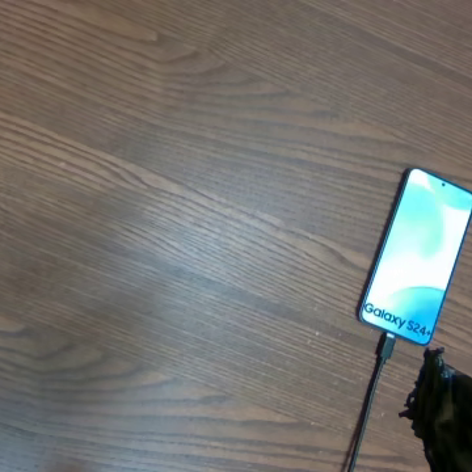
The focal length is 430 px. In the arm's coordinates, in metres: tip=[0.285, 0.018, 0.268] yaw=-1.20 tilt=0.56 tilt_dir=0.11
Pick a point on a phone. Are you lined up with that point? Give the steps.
Phone: pixel (409, 281)
Spot straight below the gripper: (132, 303)
Offset right in the image ≈ 0.256 m
Offset up in the image ≈ 0.020 m
Image right, in the arm's axes = (cos(yaw), sin(yaw)) = (cos(-1.20), sin(-1.20)) = (0.362, -0.932)
Image up, in the arm's axes = (-sin(yaw), cos(yaw)) = (0.932, 0.362)
Move = offset right × image right + offset up × image up = 0.256 × (0.362, -0.932) + 0.020 × (0.932, 0.362) = (0.111, -0.231) m
Goal = tip + move = (0.285, 0.018) + (0.111, -0.231) = (0.396, -0.213) m
Distance to move = √(0.111² + (-0.231)²) = 0.256 m
Lined up (within 0.02 m)? 0.256 ≥ 0.02, so no
